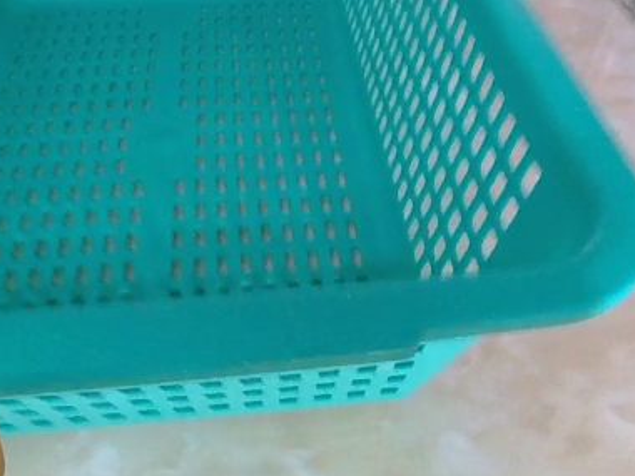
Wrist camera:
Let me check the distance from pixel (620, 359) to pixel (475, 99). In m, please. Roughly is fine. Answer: About 0.11 meters apart.
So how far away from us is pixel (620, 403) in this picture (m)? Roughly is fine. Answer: About 0.23 meters.
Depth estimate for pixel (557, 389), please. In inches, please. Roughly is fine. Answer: 9 inches, roughly.
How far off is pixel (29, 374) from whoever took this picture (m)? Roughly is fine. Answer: About 0.12 meters.
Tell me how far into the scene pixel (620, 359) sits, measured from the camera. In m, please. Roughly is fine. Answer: 0.24 meters or so.
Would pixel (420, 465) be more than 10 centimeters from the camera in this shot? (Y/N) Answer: Y
